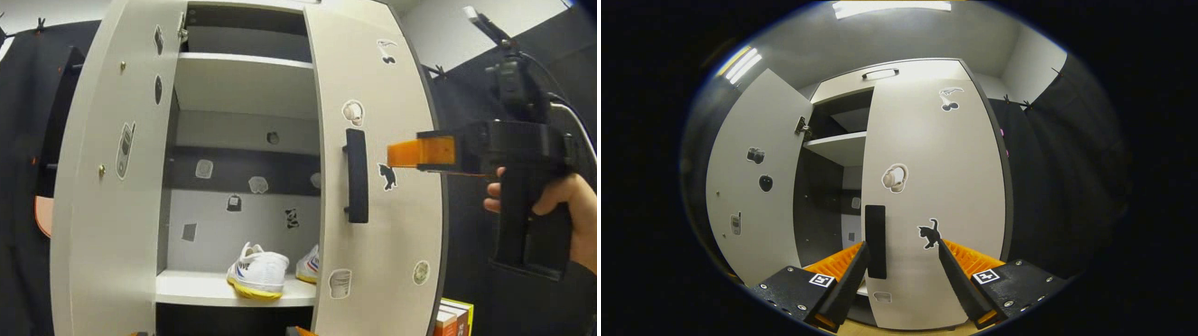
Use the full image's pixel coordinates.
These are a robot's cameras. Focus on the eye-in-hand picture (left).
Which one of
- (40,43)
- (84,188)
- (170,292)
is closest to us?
(84,188)

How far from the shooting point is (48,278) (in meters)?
0.590

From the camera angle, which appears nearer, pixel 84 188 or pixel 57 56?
pixel 84 188

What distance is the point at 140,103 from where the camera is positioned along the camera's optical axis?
0.802 ft

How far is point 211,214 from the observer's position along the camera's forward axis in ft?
1.967

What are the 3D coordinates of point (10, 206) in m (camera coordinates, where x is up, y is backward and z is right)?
(-0.107, -0.565, -0.893)

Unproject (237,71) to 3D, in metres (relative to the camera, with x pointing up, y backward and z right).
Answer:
(0.201, -0.494, -0.101)

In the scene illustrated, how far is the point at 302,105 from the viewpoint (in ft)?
2.105

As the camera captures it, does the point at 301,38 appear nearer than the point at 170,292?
No

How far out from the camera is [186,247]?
57.1 centimetres

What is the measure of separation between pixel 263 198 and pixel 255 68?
32.1 centimetres

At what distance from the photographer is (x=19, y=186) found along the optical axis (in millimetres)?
595

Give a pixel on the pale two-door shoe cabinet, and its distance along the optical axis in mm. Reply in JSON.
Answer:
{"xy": [245, 86], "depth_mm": 546}

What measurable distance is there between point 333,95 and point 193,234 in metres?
0.432

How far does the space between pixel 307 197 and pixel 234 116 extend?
27.5 cm

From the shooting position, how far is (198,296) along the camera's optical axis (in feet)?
1.086

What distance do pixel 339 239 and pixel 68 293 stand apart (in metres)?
0.375

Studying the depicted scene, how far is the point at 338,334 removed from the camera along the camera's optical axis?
0.388 meters
